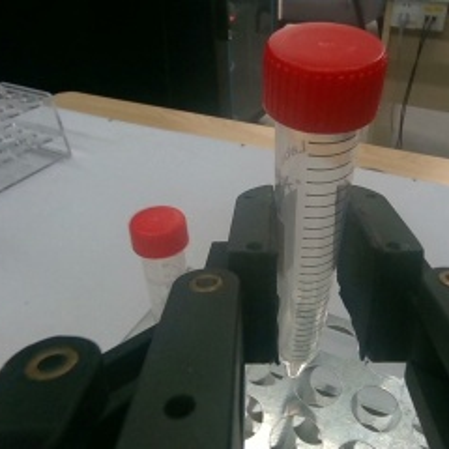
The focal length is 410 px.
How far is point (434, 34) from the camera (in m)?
1.341
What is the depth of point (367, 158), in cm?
50.3
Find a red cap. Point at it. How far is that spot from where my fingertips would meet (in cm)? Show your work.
Where the fingertips would meet: at (310, 248), depth: about 11.2 cm
Red cap: at (158, 227), depth: about 14.7 cm
Ahead = object depth - fingertip depth = 14.7 - 11.2 = 3.5 cm
Right of the fingertips: about -5.2 cm
Down from the fingertips: about -0.5 cm
Distance = sqrt(ahead^2 + right^2 + down^2) = sqrt(3.5^2 + (-5.2)^2 + (-0.5)^2) = 6.3 cm
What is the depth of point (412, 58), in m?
1.413
